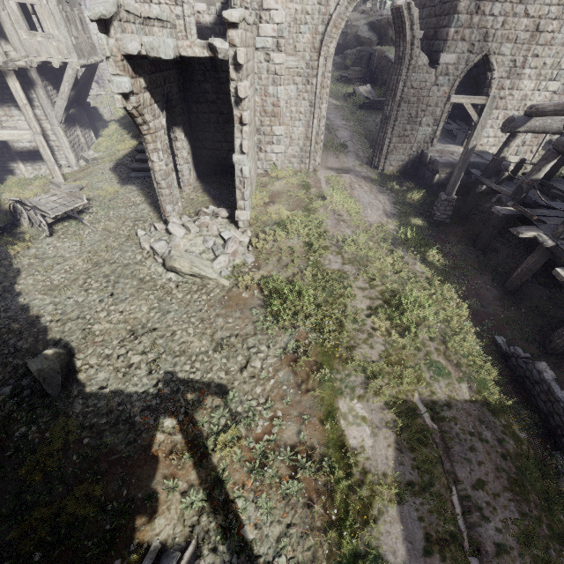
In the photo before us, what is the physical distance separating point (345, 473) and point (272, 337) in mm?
3708

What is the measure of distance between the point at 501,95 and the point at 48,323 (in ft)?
69.2

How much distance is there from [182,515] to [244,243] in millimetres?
8300

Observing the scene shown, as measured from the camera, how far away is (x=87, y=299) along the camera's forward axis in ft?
30.2

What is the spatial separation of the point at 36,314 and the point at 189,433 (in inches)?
257

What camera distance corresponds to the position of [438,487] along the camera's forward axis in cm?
573

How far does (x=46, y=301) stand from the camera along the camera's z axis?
9.16 meters

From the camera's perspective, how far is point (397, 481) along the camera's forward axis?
576 cm

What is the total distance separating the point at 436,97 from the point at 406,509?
16.5 metres

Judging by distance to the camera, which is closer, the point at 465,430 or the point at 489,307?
the point at 465,430

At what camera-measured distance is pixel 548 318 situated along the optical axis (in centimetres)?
883

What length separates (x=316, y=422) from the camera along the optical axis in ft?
21.8

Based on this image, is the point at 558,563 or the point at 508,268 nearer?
the point at 558,563

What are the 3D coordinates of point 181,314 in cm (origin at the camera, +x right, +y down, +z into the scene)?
(-313, 100, 875)

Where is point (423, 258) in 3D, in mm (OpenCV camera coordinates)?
(5415, -894, 10797)

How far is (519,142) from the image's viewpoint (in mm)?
15047

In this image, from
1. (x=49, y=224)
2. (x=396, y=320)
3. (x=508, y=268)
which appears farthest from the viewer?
(x=49, y=224)

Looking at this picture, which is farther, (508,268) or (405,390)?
(508,268)

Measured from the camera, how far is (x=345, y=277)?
987 cm

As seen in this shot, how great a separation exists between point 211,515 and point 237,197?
9.52 meters

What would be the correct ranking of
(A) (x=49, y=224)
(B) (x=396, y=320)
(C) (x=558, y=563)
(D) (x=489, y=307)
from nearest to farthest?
(C) (x=558, y=563) < (B) (x=396, y=320) < (D) (x=489, y=307) < (A) (x=49, y=224)

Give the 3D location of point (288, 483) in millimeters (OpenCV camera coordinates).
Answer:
(134, 4095, 5734)

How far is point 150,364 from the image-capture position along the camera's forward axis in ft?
24.8
